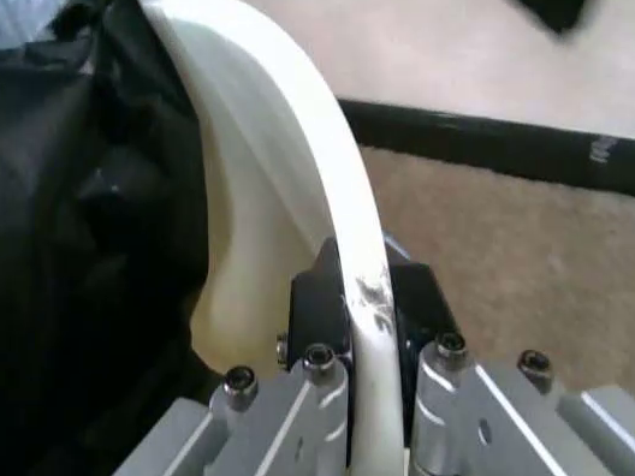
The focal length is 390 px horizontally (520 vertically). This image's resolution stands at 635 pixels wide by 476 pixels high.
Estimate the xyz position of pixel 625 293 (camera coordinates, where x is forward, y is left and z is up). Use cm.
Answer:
(30.9, -24.4, -3.3)

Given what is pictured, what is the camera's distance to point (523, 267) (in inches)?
13.35

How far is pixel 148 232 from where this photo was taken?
16.4cm

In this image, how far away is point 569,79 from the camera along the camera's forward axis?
10.32 inches

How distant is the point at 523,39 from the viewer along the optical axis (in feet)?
0.835

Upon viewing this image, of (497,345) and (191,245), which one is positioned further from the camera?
(497,345)

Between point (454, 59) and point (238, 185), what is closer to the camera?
point (238, 185)

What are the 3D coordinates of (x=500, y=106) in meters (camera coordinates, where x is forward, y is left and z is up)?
(0.303, -0.140, 0.075)

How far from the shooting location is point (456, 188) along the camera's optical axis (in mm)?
376

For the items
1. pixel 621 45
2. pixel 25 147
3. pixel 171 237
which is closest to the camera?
pixel 25 147

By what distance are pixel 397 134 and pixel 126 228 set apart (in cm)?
28.8

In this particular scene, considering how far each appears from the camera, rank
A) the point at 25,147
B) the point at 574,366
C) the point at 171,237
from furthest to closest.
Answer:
1. the point at 574,366
2. the point at 171,237
3. the point at 25,147

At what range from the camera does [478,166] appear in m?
0.366

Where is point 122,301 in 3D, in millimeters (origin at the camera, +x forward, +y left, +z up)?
(159, 81, -20)

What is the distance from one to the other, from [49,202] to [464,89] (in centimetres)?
28.0

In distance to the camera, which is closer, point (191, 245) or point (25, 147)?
point (25, 147)

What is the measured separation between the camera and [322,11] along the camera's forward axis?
31.2cm

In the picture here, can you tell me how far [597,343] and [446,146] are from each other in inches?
6.75

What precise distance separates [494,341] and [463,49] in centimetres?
17.9

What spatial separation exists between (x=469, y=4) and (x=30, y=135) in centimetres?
24.5

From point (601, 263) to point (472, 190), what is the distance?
0.369ft

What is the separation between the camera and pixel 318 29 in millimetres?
328

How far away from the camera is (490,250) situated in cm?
35.1
